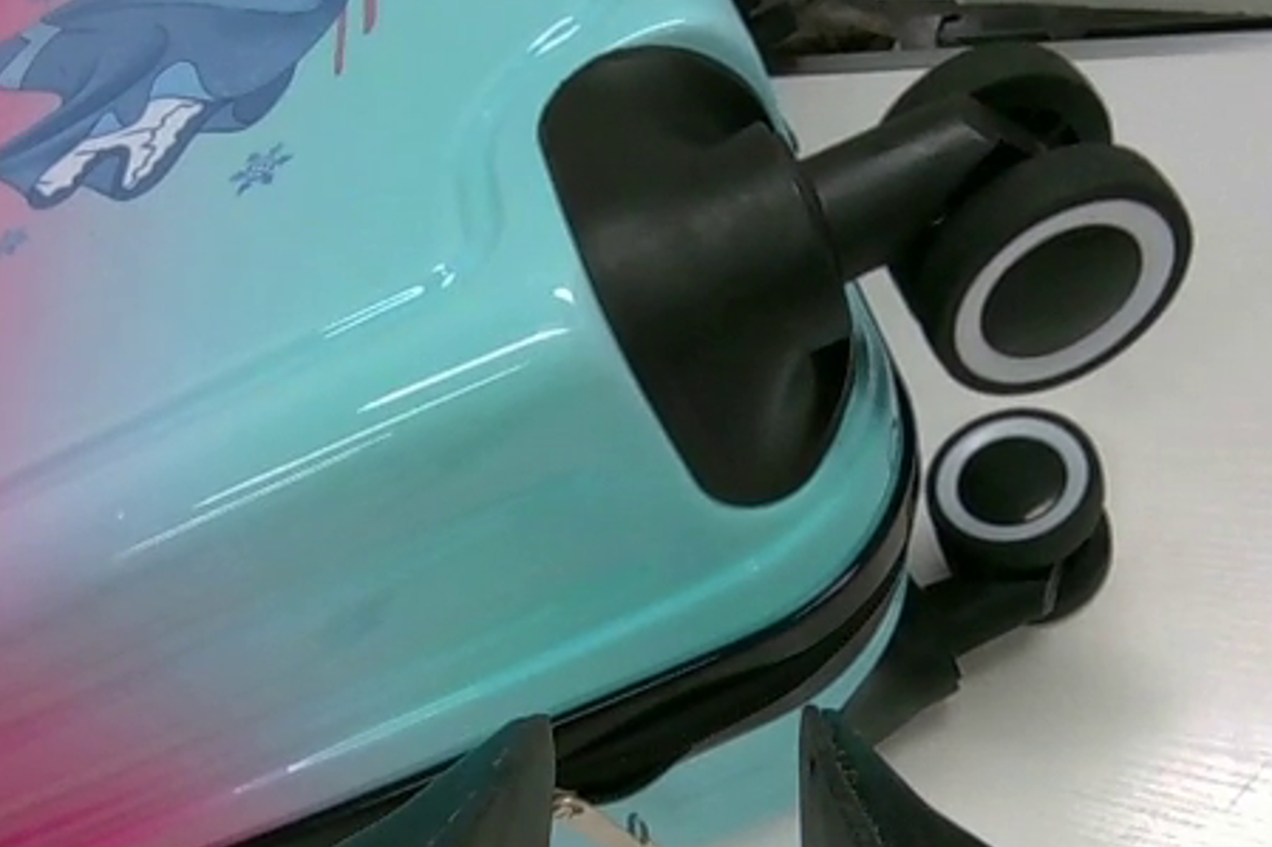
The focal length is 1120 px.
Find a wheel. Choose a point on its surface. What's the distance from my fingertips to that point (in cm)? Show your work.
Where the fingertips would meet: pixel (674, 736), depth ≈ 14.9 cm
Wheel: pixel (1058, 259), depth ≈ 20.4 cm
Ahead = object depth - fingertip depth = 20.4 - 14.9 = 5.5 cm
Right of the fingertips ≈ 6.8 cm
Down from the fingertips ≈ -8.0 cm
Distance = sqrt(ahead^2 + right^2 + down^2) = sqrt(5.5^2 + 6.8^2 + (-8.0)^2) = 11.9 cm
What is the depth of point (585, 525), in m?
0.215
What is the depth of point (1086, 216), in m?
0.198
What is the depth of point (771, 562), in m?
0.236
